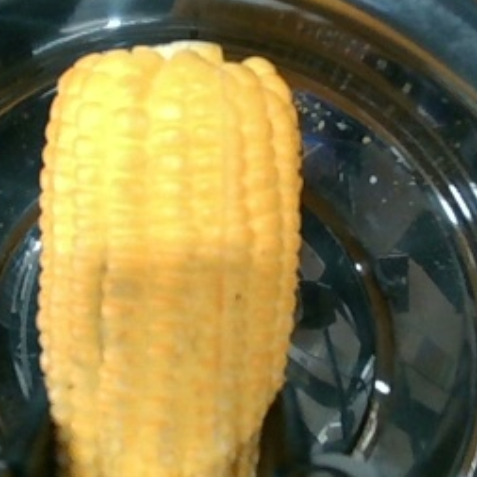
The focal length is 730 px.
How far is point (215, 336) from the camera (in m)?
0.126
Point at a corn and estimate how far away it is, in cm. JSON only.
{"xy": [172, 144], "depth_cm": 12.3}
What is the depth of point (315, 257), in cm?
23.0
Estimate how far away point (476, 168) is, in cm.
16.7
